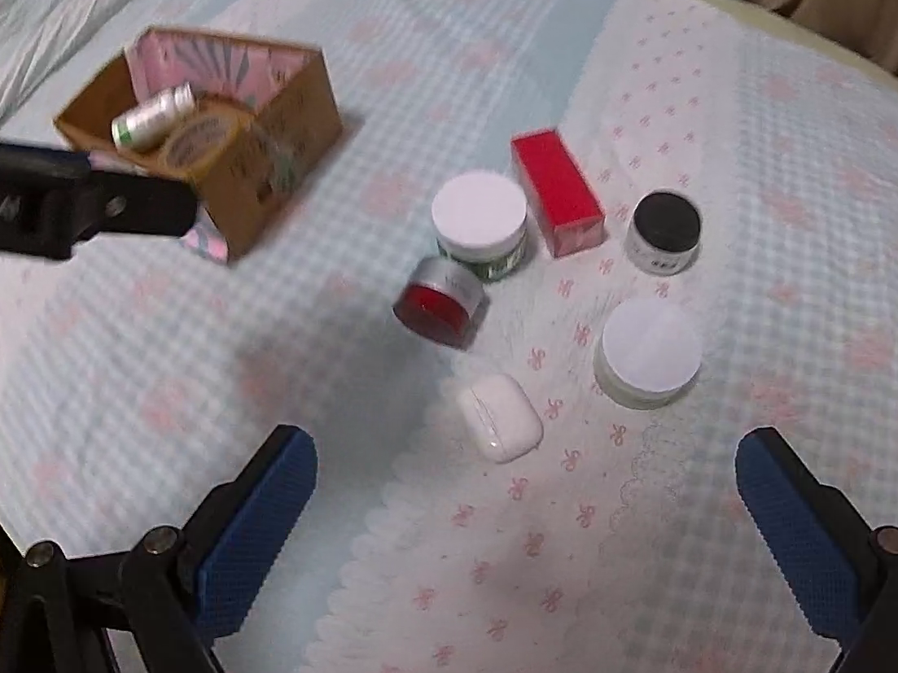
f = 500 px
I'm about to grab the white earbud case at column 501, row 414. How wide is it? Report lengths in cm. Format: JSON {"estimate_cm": 4.4}
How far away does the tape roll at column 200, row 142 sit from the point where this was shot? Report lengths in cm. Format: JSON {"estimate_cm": 41.6}
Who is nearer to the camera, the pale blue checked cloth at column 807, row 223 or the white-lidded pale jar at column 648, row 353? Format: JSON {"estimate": "white-lidded pale jar"}
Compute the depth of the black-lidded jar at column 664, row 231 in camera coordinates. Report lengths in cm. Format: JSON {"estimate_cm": 34.8}
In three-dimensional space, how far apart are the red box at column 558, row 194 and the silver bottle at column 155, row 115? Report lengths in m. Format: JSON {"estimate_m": 0.443}
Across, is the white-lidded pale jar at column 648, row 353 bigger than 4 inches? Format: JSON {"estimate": false}
